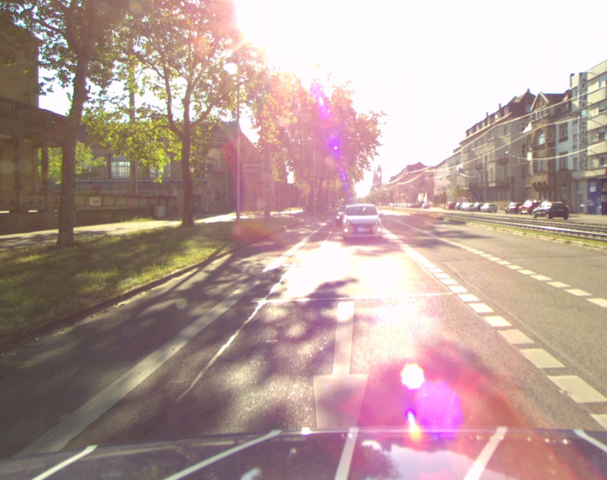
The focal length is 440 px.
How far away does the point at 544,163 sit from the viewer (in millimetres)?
53857

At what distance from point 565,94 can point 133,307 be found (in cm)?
6195

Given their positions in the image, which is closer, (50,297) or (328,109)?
(50,297)

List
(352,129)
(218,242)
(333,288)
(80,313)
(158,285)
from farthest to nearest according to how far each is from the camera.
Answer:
(352,129)
(218,242)
(158,285)
(333,288)
(80,313)

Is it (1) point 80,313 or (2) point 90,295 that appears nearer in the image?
(1) point 80,313

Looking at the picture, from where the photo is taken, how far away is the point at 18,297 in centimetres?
813

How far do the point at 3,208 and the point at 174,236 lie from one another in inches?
271

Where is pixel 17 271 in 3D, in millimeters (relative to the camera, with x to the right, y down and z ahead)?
(-6008, 636, 10251)

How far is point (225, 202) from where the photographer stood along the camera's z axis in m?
50.6

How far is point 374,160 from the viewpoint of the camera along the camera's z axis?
66.3m

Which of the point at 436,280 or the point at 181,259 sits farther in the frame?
the point at 181,259

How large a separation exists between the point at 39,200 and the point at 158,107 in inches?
278

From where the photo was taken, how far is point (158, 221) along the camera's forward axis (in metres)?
30.2

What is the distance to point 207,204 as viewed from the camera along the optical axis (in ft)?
153

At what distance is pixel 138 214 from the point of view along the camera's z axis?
100 ft

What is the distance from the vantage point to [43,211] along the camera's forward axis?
21.4 meters

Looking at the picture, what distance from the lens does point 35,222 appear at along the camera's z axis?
2082cm

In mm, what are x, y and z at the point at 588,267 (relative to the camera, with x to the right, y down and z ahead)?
(6558, 640, 9370)

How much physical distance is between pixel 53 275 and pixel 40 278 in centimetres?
32

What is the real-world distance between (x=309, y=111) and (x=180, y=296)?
45.8 metres

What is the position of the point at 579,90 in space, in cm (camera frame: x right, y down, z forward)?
(3010, -1612, 4314)

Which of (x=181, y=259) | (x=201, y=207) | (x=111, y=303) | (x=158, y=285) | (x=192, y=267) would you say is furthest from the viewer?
(x=201, y=207)

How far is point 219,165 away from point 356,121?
56.8 feet
